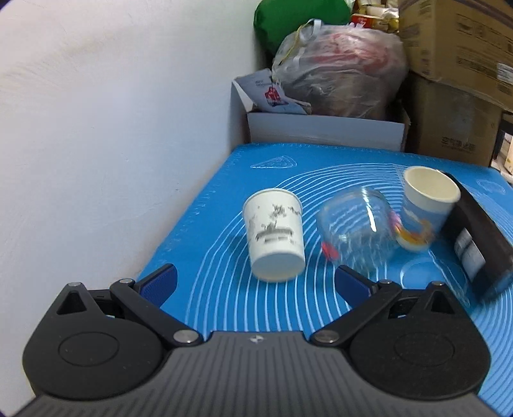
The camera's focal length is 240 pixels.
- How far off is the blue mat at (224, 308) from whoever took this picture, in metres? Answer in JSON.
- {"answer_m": 0.219}
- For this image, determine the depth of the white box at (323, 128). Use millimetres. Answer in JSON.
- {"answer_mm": 477}
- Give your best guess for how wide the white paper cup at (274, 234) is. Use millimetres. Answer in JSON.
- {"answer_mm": 54}
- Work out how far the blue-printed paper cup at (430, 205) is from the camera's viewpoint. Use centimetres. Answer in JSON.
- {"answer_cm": 19.7}
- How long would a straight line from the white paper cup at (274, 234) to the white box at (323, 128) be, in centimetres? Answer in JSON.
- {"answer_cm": 34.9}
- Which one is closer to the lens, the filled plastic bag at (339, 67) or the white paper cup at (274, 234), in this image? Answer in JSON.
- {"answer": "white paper cup"}
